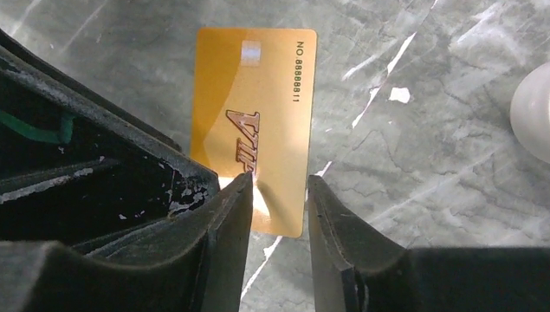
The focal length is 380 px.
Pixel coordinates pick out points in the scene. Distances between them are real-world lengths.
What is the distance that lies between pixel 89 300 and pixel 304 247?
0.405 feet

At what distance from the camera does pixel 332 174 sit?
0.15m

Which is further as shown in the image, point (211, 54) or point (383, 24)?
point (211, 54)

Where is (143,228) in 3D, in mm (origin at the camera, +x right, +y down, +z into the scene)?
(-38, 21, 112)

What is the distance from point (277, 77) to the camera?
154 millimetres

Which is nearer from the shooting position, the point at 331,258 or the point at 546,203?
the point at 331,258

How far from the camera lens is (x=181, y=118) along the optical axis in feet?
0.56

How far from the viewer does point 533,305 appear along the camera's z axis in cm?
3.0

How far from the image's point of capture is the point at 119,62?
7.05 inches

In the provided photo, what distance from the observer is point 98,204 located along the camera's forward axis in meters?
0.10

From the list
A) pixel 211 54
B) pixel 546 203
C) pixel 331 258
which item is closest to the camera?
pixel 331 258

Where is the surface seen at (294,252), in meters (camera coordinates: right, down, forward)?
(0.009, 0.040, 0.160)

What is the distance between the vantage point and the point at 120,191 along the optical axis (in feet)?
0.35

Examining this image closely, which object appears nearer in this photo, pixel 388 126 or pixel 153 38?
pixel 388 126

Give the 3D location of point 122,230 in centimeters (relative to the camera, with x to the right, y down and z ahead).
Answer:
(-4.3, 2.1, 11.0)

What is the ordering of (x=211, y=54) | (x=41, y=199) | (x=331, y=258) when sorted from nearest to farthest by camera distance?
(x=331, y=258) → (x=41, y=199) → (x=211, y=54)

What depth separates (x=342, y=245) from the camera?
0.08 meters

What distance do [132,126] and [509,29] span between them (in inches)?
5.06

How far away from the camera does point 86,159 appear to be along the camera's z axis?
9.9cm

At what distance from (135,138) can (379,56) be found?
92mm

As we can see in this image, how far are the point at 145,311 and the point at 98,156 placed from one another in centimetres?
5.9

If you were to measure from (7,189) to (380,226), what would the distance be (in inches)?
4.71

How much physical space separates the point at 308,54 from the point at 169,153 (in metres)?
0.07
